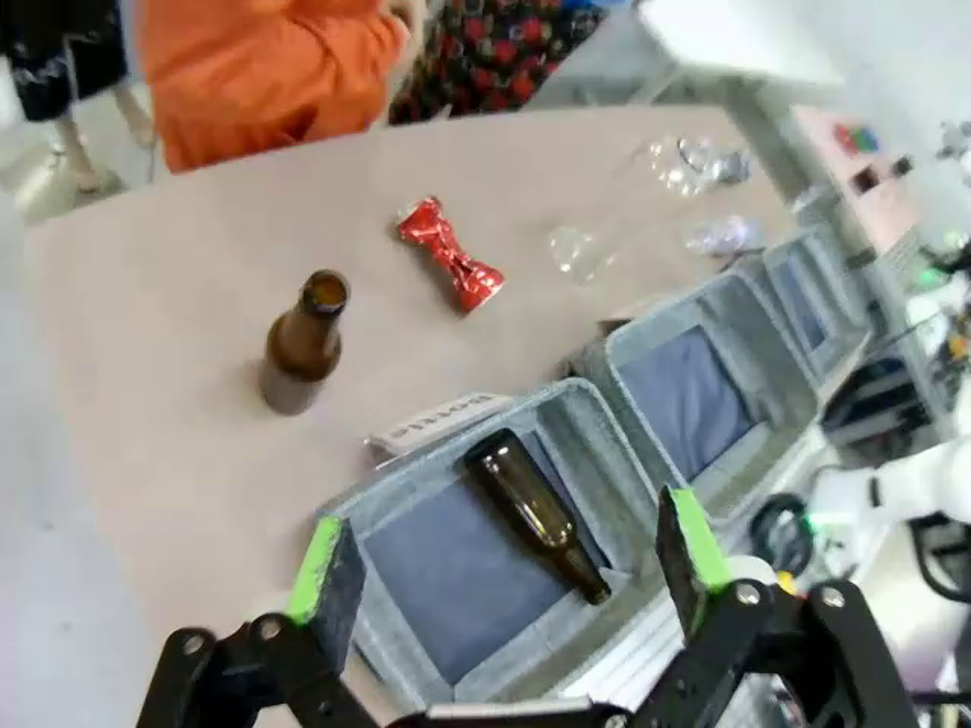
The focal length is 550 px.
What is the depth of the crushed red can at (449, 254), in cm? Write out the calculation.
Real size ≈ 11.7 cm
Edges: (410, 208), (487, 298)
Size in pixels = √((487 - 410)² + (298 - 208)²) = 118 px
Depth = focal length · real size / size in pixels = 550 · 11.7 / 118 = 54.5 cm
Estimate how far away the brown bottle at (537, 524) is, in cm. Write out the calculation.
Real size ≈ 4.9 cm
Edges: (520, 536), (565, 505)
Size in pixels = √((565 - 520)² + (536 - 505)²) = 55 px
Depth = focal length · real size / size in pixels = 550 · 4.9 / 55 = 49.0 cm
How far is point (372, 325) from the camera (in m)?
0.513
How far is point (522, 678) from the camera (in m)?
0.448
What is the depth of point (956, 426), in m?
1.470
